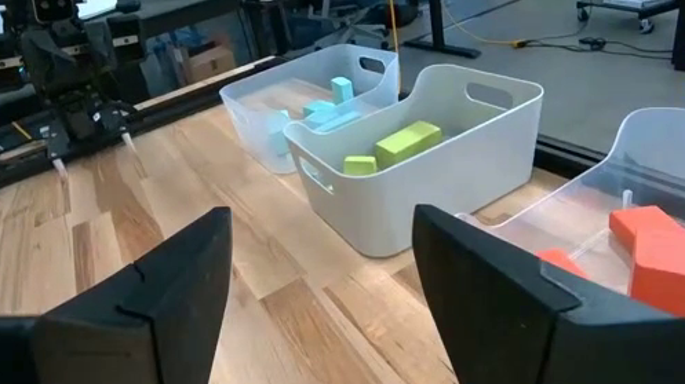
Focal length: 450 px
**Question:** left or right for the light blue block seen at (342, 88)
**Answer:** Right for the light blue block seen at (342, 88).

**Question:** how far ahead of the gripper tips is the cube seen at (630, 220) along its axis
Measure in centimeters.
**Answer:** Something like 16.5 cm.

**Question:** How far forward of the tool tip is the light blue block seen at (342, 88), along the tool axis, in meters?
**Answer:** Looks like 0.431 m.

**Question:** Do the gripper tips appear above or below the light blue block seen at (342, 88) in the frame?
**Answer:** In the frame, the gripper tips are below the light blue block seen at (342, 88).

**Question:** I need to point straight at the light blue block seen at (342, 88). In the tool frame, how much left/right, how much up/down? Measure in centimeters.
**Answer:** Move the gripper 5.6 cm right and 6.7 cm down.

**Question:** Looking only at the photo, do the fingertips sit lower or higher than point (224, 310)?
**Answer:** The fingertips are higher in the photo.

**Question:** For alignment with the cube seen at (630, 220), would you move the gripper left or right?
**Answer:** Hmm, right.

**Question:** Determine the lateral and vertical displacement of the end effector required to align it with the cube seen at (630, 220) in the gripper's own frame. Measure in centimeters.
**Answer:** Aligning the claw with the cube seen at (630, 220) in the gripper's frame takes 22.0 cm right and 9.5 cm down.

